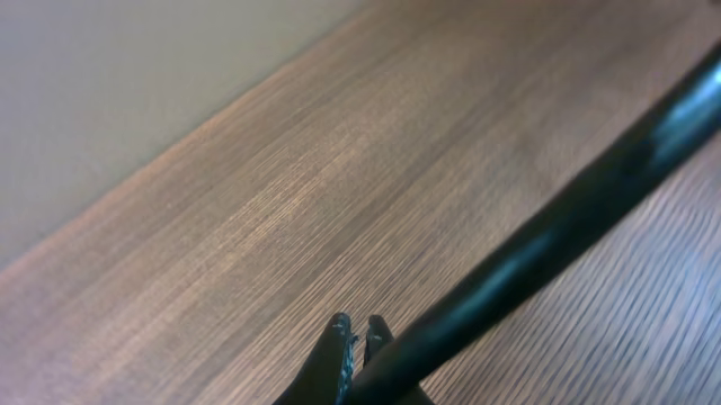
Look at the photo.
nearer item, pixel <178, 213> vs pixel <677, 237>: Pixel <677, 237>
lens-to-pixel <620, 252> distance: 6.9 inches
proximity winner pixel <644, 309> vs pixel <142, 89>: Pixel <644, 309>
pixel <321, 54> distance from pixel <620, 252>: 12.8 inches
